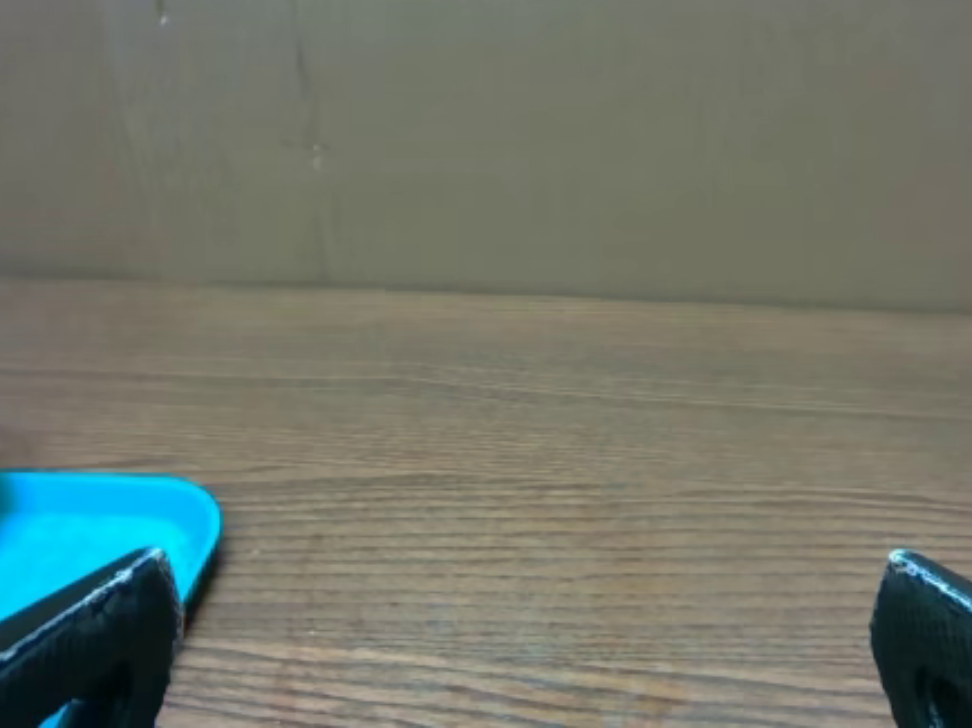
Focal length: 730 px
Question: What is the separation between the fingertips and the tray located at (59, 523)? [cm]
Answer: 35.0 centimetres.

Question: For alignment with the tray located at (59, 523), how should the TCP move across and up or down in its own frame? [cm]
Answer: Left: 22.9 centimetres, then down: 16.5 centimetres.

